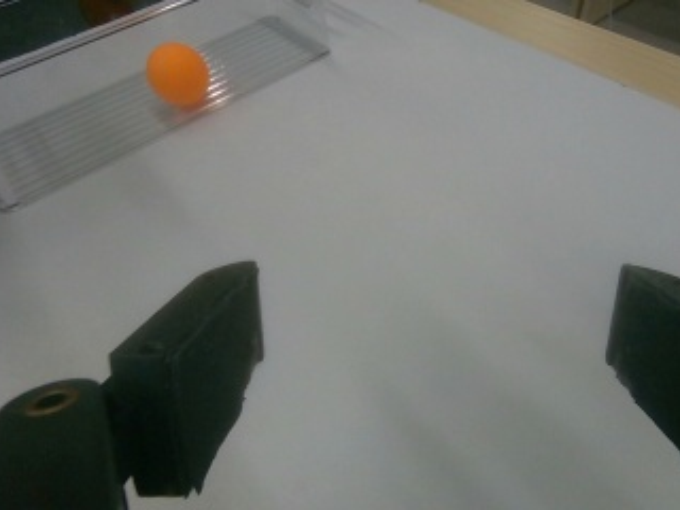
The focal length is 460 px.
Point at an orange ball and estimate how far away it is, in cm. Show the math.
Pixel: (175, 64)
Edge pixels: (178, 43), (178, 105)
Apparent size = 105 − 43 = 62 px
Physical size ≈ 4.0 cm
Distance = focal length × physical size / apparent size = 460 × 4.0 / 62 = 29.7 cm
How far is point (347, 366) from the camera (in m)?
0.206
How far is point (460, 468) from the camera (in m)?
0.178
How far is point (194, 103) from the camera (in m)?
0.328
